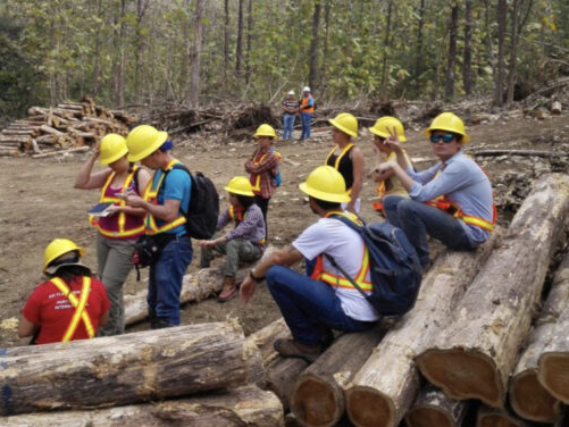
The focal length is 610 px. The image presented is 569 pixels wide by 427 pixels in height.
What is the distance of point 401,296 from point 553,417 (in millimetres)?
1201

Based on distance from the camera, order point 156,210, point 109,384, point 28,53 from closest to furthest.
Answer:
1. point 109,384
2. point 156,210
3. point 28,53

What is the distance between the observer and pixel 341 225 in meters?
4.40

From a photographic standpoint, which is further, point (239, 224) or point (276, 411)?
point (239, 224)

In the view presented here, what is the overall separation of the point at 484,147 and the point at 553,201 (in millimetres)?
5847

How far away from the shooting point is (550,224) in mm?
6519

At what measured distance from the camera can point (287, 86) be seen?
94.0 ft

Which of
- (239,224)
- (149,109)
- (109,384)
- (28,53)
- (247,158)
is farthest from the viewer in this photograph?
(28,53)

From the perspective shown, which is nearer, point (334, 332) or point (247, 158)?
point (334, 332)

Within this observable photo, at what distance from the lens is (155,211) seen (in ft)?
16.1

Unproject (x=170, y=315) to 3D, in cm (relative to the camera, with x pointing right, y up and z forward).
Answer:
(-97, -87, 519)

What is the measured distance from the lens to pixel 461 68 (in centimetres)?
3369

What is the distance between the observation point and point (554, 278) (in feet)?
19.4

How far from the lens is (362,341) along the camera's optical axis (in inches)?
176

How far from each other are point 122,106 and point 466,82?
14486 millimetres

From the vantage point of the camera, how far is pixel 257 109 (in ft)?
62.4

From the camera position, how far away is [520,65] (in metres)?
24.7

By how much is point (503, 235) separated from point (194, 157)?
11397 millimetres

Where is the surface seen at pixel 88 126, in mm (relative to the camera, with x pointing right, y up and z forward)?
(-6836, 3023, 21016)

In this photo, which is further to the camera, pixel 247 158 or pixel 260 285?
pixel 247 158

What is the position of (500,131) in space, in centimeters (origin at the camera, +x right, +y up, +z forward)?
(520, 199, 1476)

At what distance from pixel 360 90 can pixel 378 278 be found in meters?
24.9

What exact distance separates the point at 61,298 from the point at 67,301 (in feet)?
0.15
